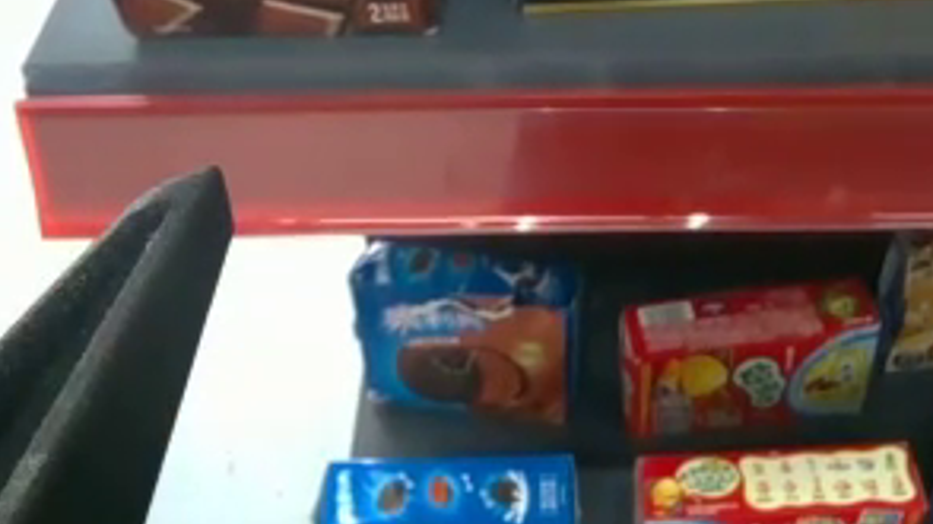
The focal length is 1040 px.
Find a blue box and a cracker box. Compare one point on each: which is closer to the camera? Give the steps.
Blue box: at (468, 312), depth ≈ 60.9 cm
Cracker box: at (756, 516), depth ≈ 52.8 cm
Compare the depths: 52.8 < 60.9
Answer: cracker box
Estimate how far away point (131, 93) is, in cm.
27.7
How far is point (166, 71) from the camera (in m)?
0.277
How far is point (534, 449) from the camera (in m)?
0.641
